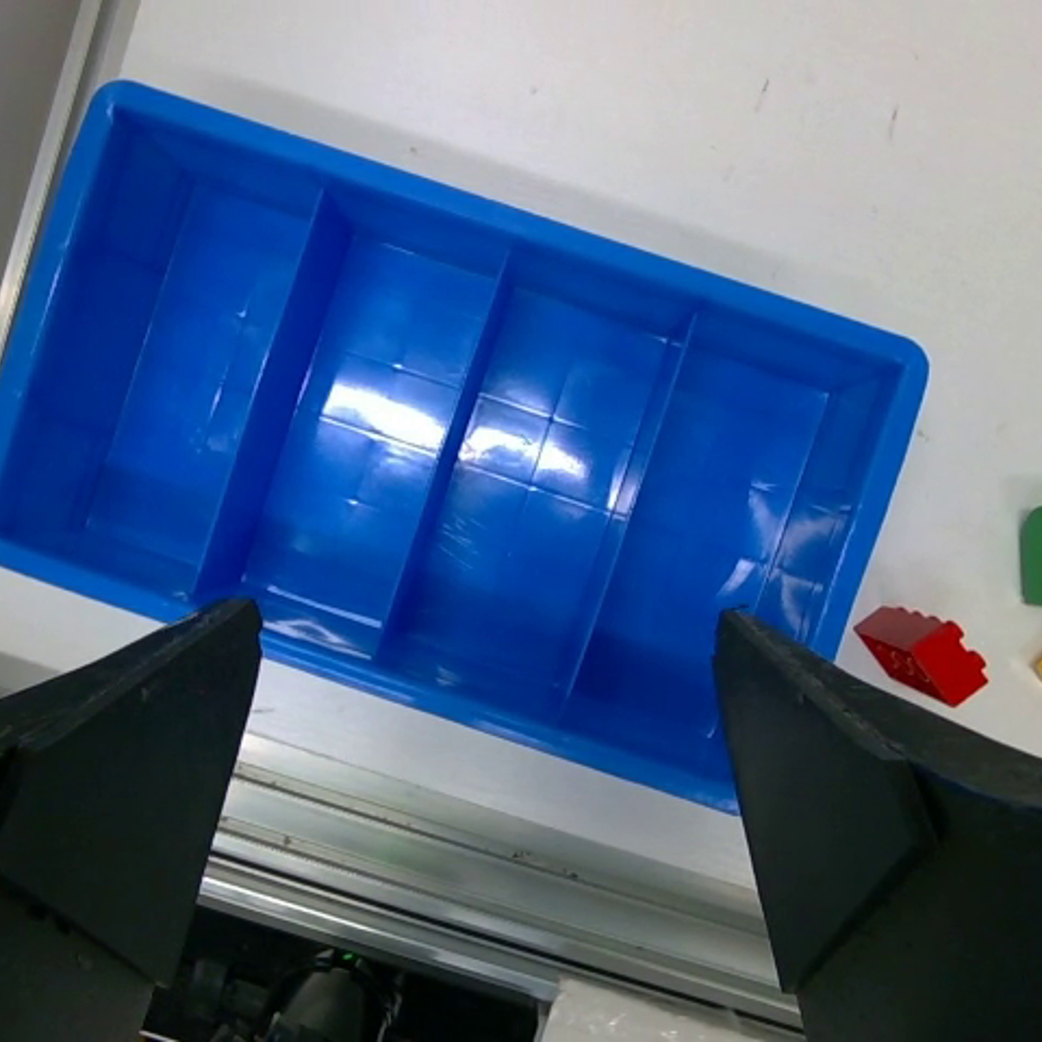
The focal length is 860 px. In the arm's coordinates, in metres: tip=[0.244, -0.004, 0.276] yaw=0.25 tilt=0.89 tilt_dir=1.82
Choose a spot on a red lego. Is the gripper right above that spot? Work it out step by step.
Red lego: pixel (921, 652)
Where the gripper would land: (500, 569)
Gap right in the picture ≈ 0.178 m
Gap up in the picture ≈ -0.031 m
Picture right, in the arm's axes = (cos(yaw), sin(yaw)) = (cos(0.25), sin(0.25)) = (0.969, 0.247)
Picture up, in the arm's axes = (-sin(yaw), cos(yaw)) = (-0.247, 0.969)
Move = gap right * picture right + gap up * picture up = 0.178 * (0.969, 0.247) + (-0.031) * (-0.247, 0.969) = (0.180, 0.014) m
Target = tip + move = (0.244, -0.004) + (0.180, 0.014) = (0.424, 0.010) m
Distance to move = sqrt(0.180^2 + 0.014^2) = 0.181 m
Lined up (within 0.02 m)? 0.181 >= 0.02, so no
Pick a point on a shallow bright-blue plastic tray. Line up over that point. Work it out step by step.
Shallow bright-blue plastic tray: pixel (493, 446)
Where the gripper would land: (500, 569)
Gap right in the picture ≈ -0.003 m
Gap up in the picture ≈ 0.060 m
Picture right, in the arm's axes = (cos(yaw), sin(yaw)) = (cos(0.25), sin(0.25)) = (0.969, 0.247)
Picture up, in the arm's axes = (-sin(yaw), cos(yaw)) = (-0.247, 0.969)
Move = gap right * picture right + gap up * picture up = -0.003 * (0.969, 0.247) + 0.060 * (-0.247, 0.969) = (-0.018, 0.057) m
Target = tip + move = (0.244, -0.004) + (-0.018, 0.057) = (0.226, 0.053) m
Distance to move = sqrt((-0.018)^2 + 0.057^2) = 0.060 m
Already lined up (within 0.02 m)? 0.060 >= 0.02, so no
